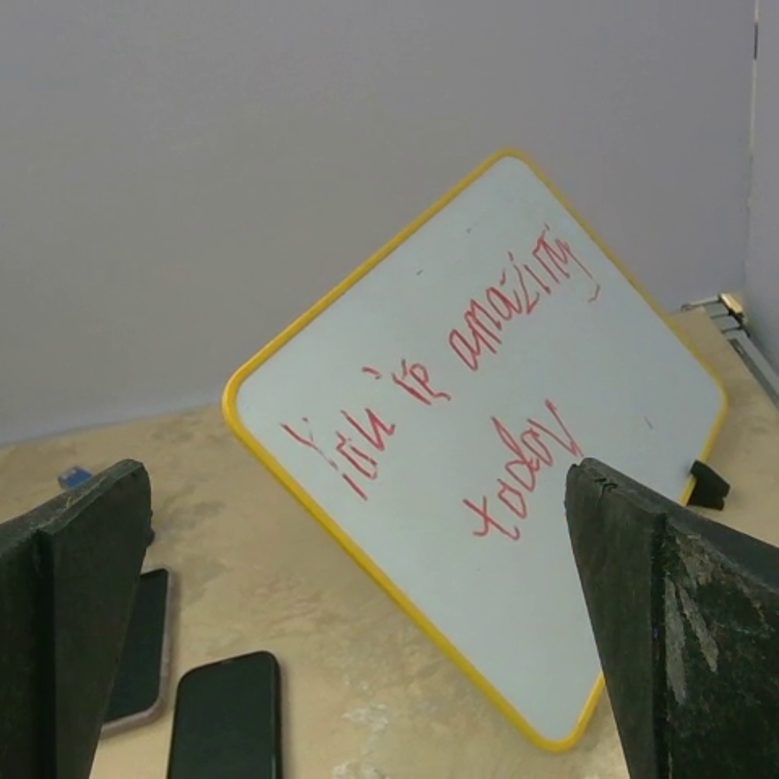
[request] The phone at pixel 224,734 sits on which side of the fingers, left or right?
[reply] left
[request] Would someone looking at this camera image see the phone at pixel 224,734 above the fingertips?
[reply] no
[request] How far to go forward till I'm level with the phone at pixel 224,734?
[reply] 36 mm
